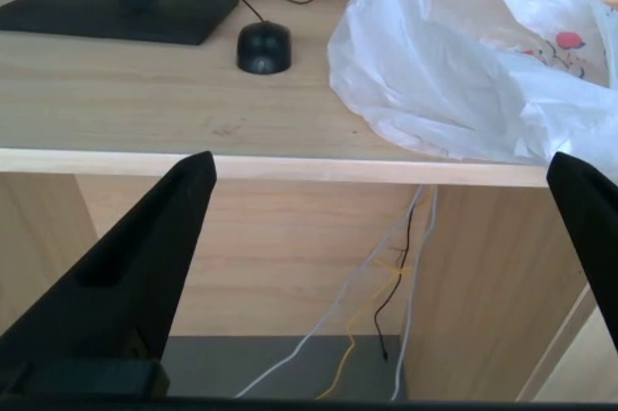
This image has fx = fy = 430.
Query: How wide should I open the fingers to get around the mouse at (264, 43)? [inches] Number only.
Result: 1.9
Query: Pick the nearer of the mouse at (264, 43) and the bag at (492, 68).
Result: bag
